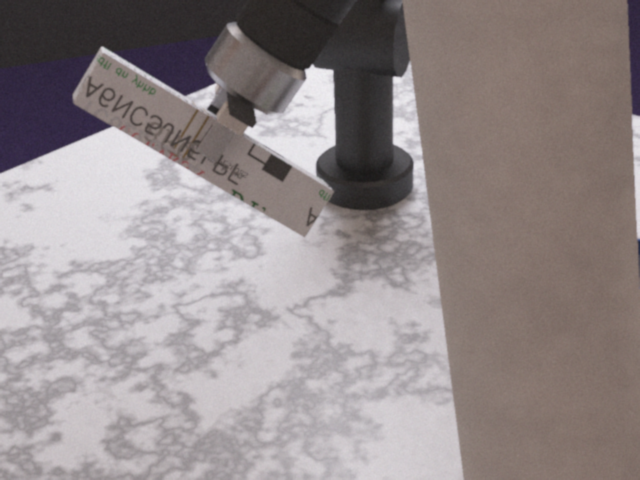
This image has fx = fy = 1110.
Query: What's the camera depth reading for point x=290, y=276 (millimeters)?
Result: 1117
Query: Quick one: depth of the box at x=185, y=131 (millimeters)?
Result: 804
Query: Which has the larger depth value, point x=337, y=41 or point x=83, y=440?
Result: point x=337, y=41
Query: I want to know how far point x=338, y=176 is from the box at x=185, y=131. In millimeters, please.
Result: 430
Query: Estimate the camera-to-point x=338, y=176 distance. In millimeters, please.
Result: 1217
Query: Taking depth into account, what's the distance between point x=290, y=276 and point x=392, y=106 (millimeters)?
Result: 228
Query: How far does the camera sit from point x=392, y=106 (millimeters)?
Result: 1204
